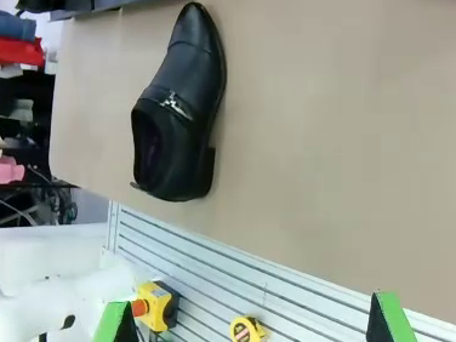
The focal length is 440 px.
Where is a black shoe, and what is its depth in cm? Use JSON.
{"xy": [174, 114], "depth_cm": 53.3}
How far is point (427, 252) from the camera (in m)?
0.389
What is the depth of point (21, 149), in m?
1.756
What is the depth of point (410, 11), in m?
0.394
